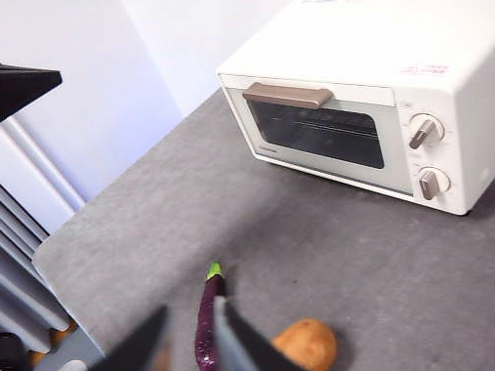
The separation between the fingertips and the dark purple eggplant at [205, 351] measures 42.5 cm.
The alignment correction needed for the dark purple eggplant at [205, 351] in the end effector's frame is 1.1 cm right and 26.4 cm down.
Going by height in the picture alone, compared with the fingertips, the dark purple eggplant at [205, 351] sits lower.
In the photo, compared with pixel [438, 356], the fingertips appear higher.
